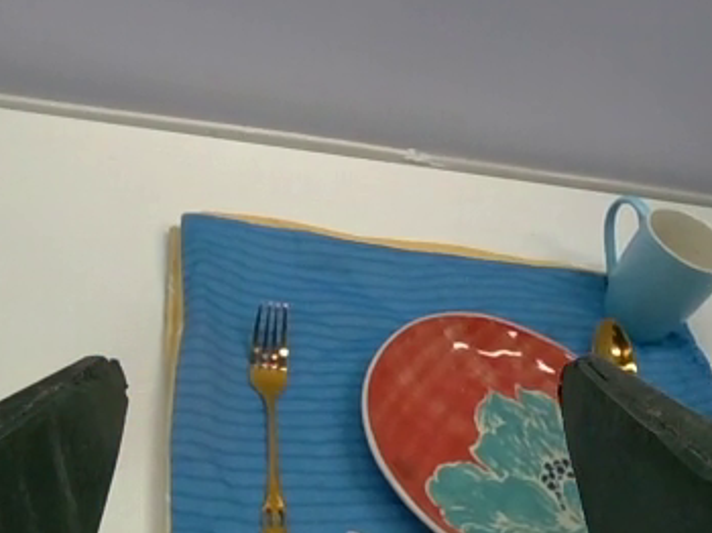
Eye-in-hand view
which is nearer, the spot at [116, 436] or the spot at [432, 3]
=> the spot at [116, 436]
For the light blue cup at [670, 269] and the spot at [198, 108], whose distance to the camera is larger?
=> the spot at [198, 108]
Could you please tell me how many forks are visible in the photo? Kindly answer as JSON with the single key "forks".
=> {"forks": 1}
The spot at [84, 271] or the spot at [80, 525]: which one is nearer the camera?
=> the spot at [80, 525]
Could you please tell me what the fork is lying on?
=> A blue cloth
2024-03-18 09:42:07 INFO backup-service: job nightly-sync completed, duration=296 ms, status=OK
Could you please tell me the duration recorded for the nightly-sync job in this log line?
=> 296 ms
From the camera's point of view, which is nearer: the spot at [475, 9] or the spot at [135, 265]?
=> the spot at [135, 265]
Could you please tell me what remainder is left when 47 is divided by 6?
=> 5
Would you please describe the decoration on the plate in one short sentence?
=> The plate has a large teal flower on a red background.
